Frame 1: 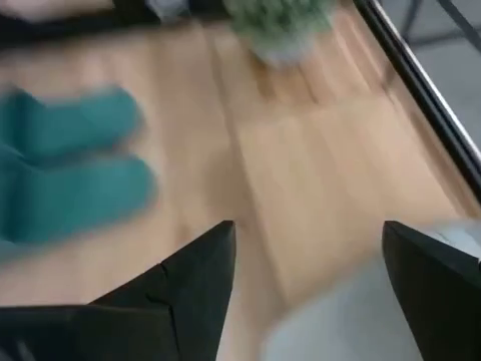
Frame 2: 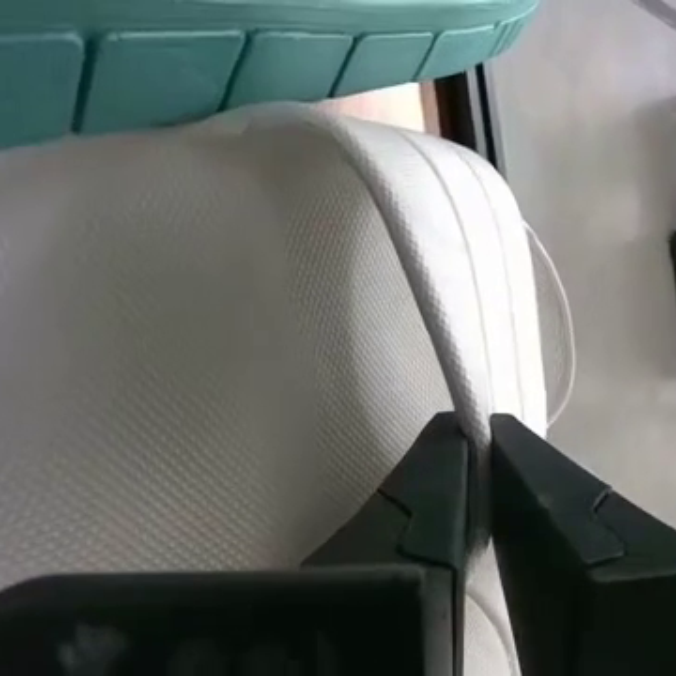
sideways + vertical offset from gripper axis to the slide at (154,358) 2.5 inches to the left; 0.4 inches up
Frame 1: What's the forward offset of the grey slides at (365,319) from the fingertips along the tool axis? 4.4 inches
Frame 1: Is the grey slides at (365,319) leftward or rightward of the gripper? right
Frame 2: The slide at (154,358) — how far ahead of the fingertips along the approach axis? 0.5 inches
